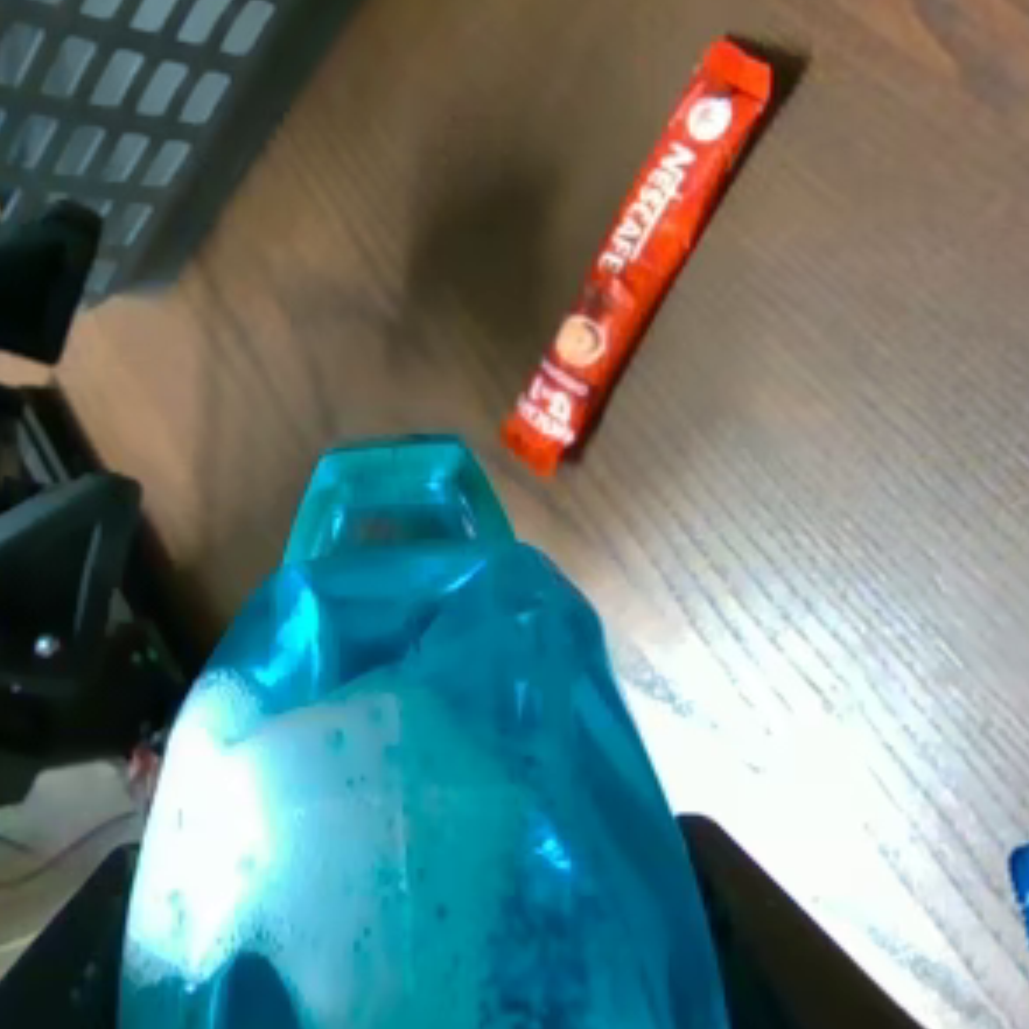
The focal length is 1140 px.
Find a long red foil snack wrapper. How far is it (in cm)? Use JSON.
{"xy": [719, 117], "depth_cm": 36.0}
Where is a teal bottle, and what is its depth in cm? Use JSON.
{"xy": [421, 974], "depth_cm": 6.7}
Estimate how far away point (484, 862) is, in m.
0.071
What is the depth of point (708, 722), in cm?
37.6
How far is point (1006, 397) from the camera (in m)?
0.312
